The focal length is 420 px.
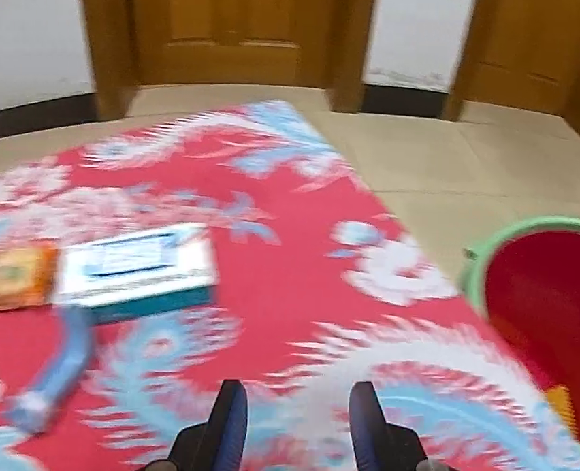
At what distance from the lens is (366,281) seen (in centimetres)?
24.9

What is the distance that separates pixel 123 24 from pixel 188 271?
152.9 centimetres

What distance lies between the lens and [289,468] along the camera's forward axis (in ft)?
0.55

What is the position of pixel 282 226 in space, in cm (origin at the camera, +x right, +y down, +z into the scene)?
(-0.5, -0.6, 28.0)

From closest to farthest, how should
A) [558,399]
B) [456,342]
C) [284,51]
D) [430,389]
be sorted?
[430,389], [456,342], [558,399], [284,51]

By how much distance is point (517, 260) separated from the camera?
36.0cm

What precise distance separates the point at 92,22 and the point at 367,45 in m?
0.94

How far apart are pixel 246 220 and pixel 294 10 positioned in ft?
4.75

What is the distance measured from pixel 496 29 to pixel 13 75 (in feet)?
6.38

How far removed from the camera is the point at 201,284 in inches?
8.64

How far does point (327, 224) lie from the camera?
11.17 inches

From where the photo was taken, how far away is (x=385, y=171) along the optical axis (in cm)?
129.5

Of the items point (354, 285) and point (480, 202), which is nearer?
point (354, 285)

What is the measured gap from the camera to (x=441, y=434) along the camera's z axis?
180 mm

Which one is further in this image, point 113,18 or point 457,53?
point 457,53

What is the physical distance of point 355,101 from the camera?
1.51 m

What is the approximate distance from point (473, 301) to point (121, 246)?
23.7 cm

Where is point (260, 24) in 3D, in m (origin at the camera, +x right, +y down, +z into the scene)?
(-0.119, -0.827, 1.491)

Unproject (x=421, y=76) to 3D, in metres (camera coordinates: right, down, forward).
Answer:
(0.486, -0.614, 1.459)

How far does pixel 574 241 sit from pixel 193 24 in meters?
1.56

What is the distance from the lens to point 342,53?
140.8 centimetres

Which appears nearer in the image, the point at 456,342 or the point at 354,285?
the point at 456,342

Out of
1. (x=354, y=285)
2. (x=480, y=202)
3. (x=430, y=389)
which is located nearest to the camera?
(x=430, y=389)
